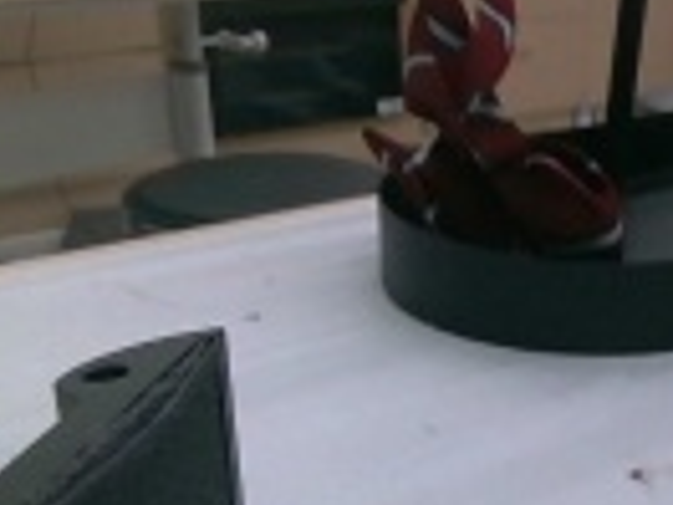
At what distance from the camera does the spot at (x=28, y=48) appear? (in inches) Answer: 102.9 inches
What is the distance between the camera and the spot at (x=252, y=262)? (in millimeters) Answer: 430 millimeters
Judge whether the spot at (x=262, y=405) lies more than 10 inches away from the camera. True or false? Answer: True
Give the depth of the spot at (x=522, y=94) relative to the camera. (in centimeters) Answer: 335.1 centimeters
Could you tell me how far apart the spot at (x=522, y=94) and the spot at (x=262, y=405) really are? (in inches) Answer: 123.5 inches
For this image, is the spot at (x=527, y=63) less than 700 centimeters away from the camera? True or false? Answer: True
